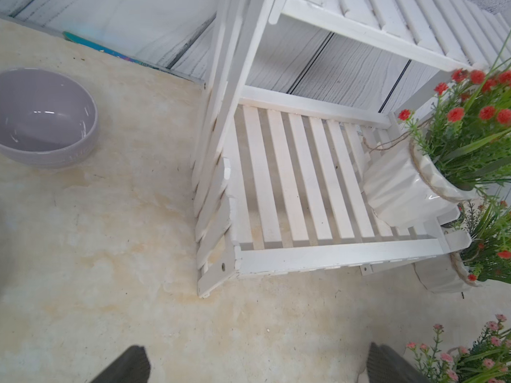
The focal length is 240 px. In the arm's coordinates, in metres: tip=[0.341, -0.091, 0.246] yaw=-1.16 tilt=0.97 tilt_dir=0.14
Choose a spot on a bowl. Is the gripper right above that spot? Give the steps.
Bowl: at (33, 111)
Where the gripper would land: (181, 344)
Offset right in the picture ~ -0.215 m
Offset up in the picture ~ 0.246 m
Picture right, in the arm's axes = (cos(yaw), sin(yaw)) = (cos(-1.16), sin(-1.16)) = (0.399, -0.917)
Picture up, in the arm's axes = (-sin(yaw), cos(yaw)) = (0.917, 0.399)
Move = offset right * picture right + offset up * picture up = -0.215 * (0.399, -0.917) + 0.246 * (0.917, 0.399) = (0.140, 0.295) m
Goal = tip + move = (0.341, -0.091) + (0.140, 0.295) = (0.481, 0.204) m
Length of the move = sqrt(0.140**2 + 0.295**2) = 0.327 m
Lined up (within 0.02 m)? 0.327 >= 0.02, so no
